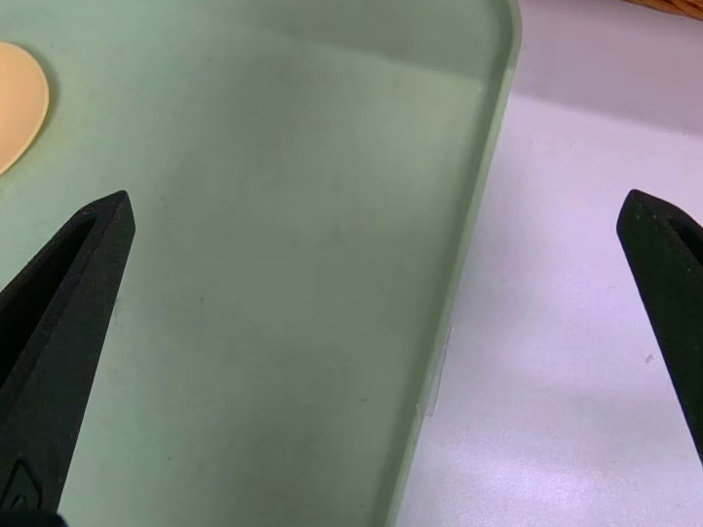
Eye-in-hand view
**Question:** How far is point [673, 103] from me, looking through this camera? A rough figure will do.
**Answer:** Point [673, 103] sits about 0.22 meters away.

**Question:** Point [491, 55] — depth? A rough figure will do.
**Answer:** 0.22 meters or so.

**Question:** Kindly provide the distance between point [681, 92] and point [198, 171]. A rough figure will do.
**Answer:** About 0.17 meters apart.

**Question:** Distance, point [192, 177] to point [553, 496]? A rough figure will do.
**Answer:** My estimate is 0.16 meters.

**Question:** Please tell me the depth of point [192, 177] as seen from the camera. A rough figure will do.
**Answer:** 0.22 meters from the camera.

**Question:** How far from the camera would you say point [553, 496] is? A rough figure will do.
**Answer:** Maybe 0.20 meters.

